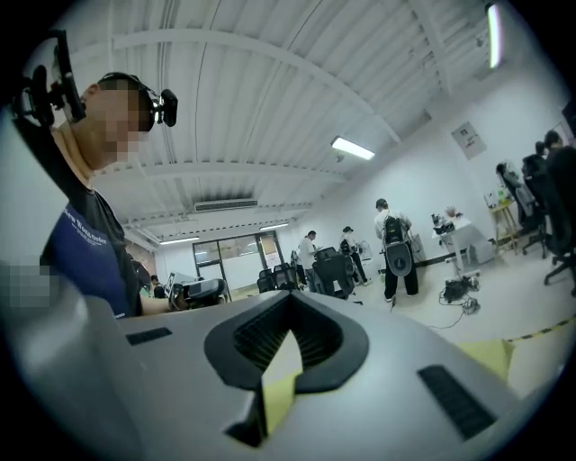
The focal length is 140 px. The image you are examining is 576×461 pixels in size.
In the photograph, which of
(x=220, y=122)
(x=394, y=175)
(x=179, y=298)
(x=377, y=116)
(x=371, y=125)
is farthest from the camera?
(x=394, y=175)

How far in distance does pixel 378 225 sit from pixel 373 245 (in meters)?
1.778

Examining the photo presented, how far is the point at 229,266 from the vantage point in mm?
4511

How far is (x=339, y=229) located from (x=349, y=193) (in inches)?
48.32

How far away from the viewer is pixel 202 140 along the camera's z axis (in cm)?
155.0

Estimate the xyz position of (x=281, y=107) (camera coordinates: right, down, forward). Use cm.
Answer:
(-10.8, -157.5, 145.7)

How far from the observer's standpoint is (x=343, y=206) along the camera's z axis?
13.544ft

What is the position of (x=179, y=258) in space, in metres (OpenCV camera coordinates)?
(-4.005, 1.182, 4.089)

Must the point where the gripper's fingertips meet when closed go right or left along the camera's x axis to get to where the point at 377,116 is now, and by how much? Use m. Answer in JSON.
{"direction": "right", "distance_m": 1.432}

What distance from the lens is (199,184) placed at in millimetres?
2341

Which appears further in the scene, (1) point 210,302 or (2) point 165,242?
(2) point 165,242

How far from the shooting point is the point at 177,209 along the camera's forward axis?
9.162 ft

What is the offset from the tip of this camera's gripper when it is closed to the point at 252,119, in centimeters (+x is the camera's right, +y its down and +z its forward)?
(-49.2, -150.1, 141.3)

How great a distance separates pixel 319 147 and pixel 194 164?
2.298 m

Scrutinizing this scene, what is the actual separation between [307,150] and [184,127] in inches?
82.88

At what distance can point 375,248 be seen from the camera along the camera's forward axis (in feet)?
10.939

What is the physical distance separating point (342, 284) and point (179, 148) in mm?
3222

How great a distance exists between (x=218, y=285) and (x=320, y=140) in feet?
9.087

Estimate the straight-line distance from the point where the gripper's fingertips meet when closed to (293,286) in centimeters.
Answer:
294.1

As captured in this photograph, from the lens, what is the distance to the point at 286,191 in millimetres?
3811

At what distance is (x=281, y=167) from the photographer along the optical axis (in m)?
2.673

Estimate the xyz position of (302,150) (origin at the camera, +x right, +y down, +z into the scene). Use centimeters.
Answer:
(26.0, -146.9, 242.8)

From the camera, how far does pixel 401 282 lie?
216.1cm

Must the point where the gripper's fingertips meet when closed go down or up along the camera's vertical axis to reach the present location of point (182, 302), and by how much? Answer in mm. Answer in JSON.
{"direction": "down", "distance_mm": 108}

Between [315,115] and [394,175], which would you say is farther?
[394,175]

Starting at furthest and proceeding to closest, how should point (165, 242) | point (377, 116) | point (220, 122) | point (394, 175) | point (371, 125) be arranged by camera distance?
point (165, 242) → point (394, 175) → point (371, 125) → point (377, 116) → point (220, 122)
